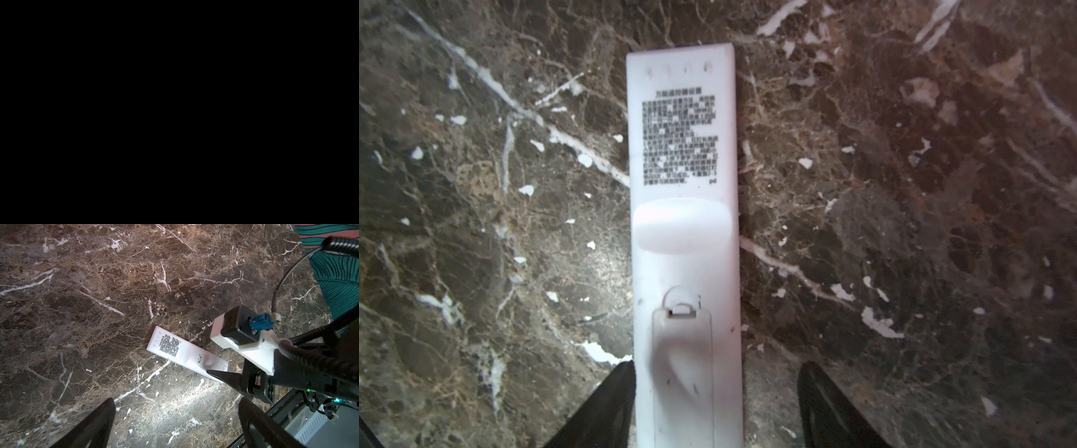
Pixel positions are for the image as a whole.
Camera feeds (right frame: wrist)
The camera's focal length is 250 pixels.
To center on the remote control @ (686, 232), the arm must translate left.
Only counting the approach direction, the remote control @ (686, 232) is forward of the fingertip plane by 0.034 m.
